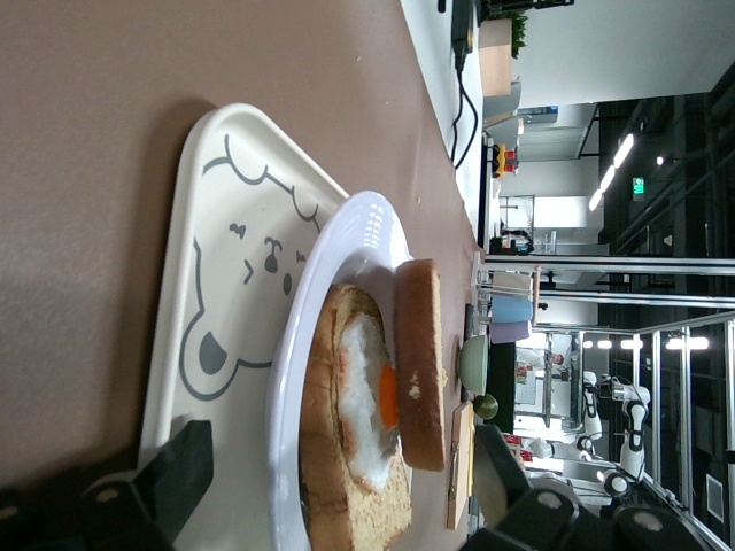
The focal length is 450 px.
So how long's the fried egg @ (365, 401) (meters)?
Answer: Approx. 0.080 m
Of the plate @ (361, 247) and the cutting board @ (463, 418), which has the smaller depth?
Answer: The plate
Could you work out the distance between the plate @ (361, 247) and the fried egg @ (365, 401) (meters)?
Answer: Approx. 0.076 m
